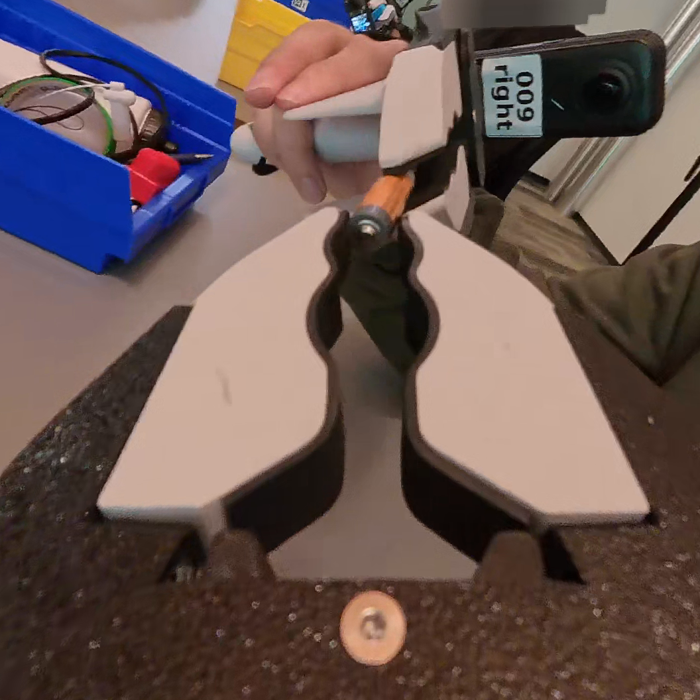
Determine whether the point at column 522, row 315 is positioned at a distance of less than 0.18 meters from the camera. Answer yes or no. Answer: Yes
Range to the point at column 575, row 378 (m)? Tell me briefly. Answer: The point at column 575, row 378 lies at roughly 0.080 meters from the camera.
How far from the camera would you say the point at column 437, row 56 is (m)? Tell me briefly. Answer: The distance from the camera to the point at column 437, row 56 is 0.154 meters.
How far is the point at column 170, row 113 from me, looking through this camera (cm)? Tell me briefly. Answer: The distance from the camera to the point at column 170, row 113 is 51.0 centimeters.
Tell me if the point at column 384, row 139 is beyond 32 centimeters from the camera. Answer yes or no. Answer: No
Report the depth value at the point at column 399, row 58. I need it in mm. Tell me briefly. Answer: In camera coordinates, the point at column 399, row 58 has a depth of 154 millimeters.
